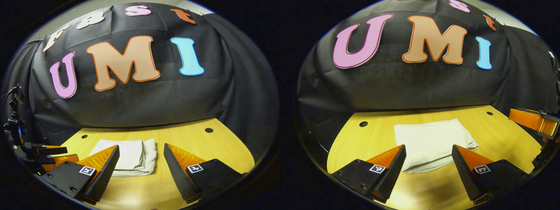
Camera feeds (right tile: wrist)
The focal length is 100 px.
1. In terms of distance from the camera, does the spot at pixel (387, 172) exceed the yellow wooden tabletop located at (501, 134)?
No.
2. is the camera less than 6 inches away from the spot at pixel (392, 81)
No.
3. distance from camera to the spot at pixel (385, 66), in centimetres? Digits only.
31.1
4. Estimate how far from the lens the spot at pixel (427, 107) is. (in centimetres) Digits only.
48.4
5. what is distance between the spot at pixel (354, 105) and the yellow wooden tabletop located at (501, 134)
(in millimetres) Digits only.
768
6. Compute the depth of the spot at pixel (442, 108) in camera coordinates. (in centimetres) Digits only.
52.6
